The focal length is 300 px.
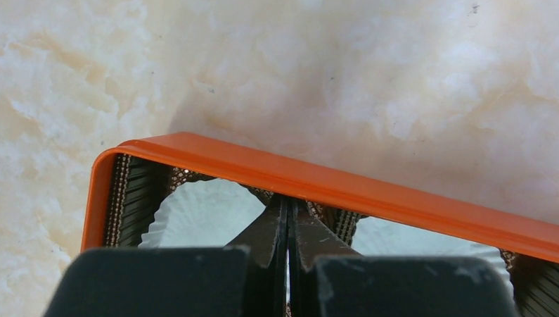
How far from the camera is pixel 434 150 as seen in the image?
6.38 inches

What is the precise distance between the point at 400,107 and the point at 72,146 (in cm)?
19.7

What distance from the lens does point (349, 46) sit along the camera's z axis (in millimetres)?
160

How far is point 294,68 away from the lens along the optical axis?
0.165 meters

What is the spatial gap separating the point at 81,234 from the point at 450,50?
246 millimetres

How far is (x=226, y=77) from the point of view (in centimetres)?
17.1

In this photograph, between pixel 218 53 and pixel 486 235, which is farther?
pixel 218 53

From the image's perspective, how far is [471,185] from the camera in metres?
0.162

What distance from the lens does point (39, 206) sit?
20.0 cm

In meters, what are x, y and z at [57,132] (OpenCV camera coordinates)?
(-0.138, -0.016, 0.190)

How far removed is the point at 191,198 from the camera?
0.174m

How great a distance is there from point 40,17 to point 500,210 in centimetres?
28.5

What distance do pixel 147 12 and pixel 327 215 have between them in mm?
150

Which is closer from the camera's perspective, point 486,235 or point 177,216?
point 486,235

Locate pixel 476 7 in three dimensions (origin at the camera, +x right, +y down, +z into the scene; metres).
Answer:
(0.100, -0.076, 0.149)

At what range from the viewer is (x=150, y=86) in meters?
0.178

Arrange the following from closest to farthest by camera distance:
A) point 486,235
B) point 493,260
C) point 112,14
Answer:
point 486,235 < point 493,260 < point 112,14

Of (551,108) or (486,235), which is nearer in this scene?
(486,235)

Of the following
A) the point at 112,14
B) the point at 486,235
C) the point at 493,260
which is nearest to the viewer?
the point at 486,235

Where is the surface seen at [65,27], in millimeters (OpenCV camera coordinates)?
(-125, -76, 179)

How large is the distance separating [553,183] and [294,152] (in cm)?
13.9

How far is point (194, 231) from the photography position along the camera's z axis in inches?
7.18

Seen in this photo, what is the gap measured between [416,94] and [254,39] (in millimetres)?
92
